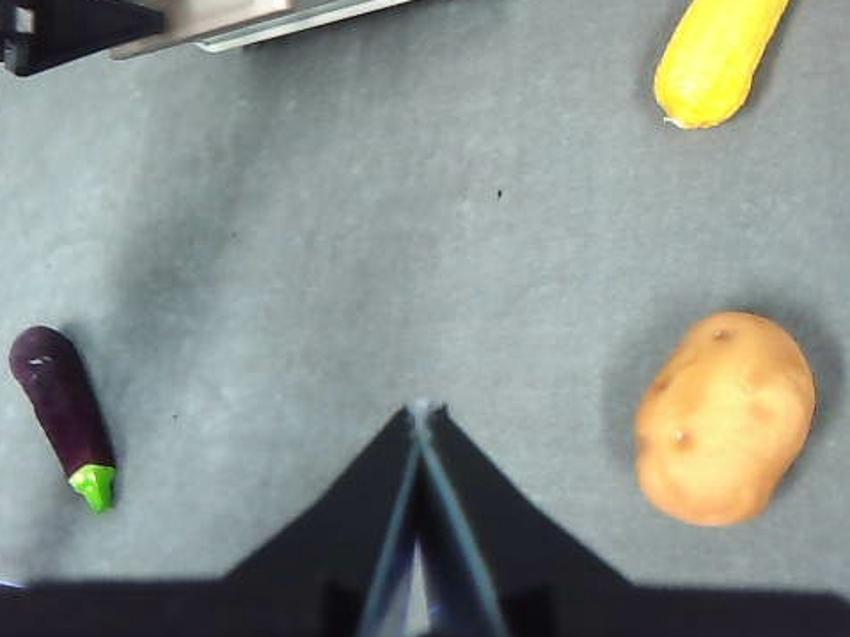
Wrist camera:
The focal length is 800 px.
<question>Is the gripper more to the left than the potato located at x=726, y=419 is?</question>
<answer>yes</answer>
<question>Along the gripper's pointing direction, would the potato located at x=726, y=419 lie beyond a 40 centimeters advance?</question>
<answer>no</answer>
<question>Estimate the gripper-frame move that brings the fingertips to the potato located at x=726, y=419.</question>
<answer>right 12.1 centimeters, down 10.0 centimeters, forward 16.3 centimeters</answer>
